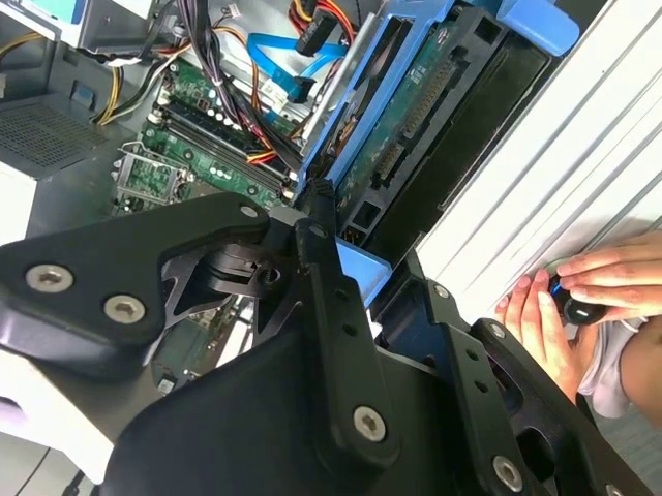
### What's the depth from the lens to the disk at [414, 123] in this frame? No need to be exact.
The distance between the lens and the disk at [414, 123] is 12 cm.

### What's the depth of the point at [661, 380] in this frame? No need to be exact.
The distance between the lens and the point at [661, 380] is 61 cm.

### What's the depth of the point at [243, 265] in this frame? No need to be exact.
The distance between the lens and the point at [243, 265] is 11 cm.

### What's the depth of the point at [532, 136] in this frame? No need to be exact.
The distance between the lens and the point at [532, 136] is 41 cm.

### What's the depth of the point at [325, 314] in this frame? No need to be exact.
The distance between the lens and the point at [325, 314] is 8 cm.

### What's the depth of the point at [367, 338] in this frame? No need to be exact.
The distance between the lens and the point at [367, 338] is 8 cm.

